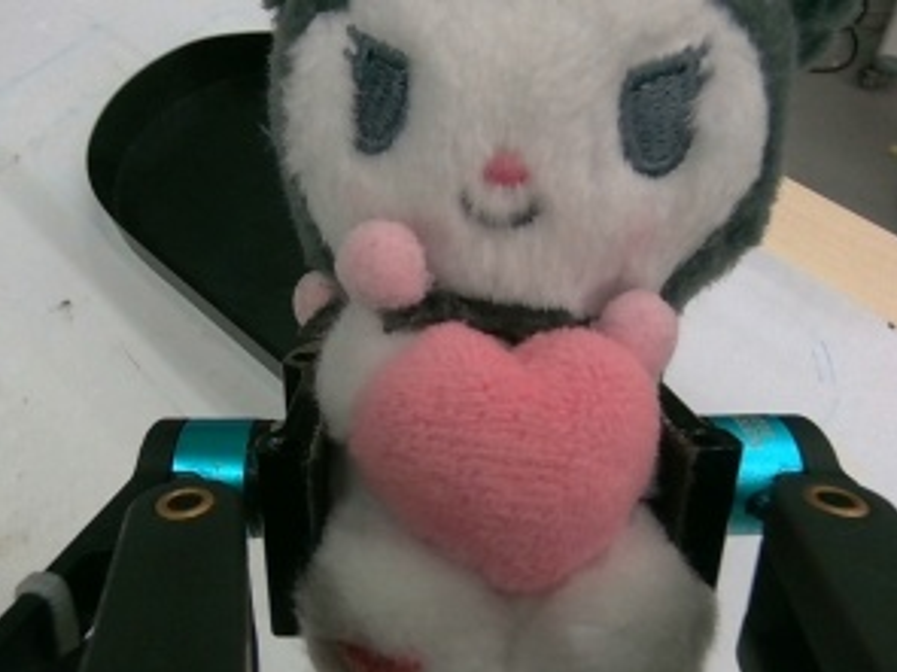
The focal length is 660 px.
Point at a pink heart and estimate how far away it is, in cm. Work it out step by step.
Position in the image: (503, 442)
Edge pixels: (396, 360), (627, 511)
Apparent size = sqrt((627 - 396)**2 + (511 - 360)**2) = 276 px
Actual size ~ 2.9 cm
Distance from the camera = focal length * actual size / apparent size = 660 * 2.9 / 276 = 6.9 cm
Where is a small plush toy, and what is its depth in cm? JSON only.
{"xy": [524, 141], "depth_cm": 6.6}
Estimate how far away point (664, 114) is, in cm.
6.6
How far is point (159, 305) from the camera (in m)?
0.317
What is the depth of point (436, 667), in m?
0.073
